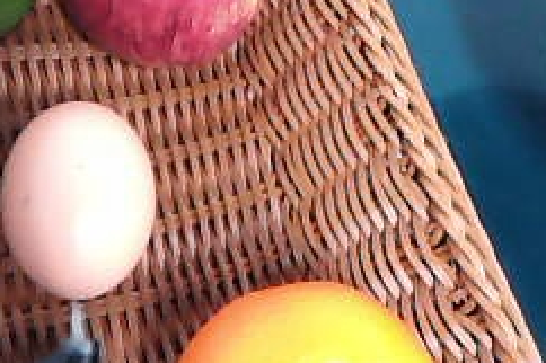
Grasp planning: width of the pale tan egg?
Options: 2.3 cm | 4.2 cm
4.2 cm
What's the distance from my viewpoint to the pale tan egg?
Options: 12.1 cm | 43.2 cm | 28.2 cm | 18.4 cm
28.2 cm
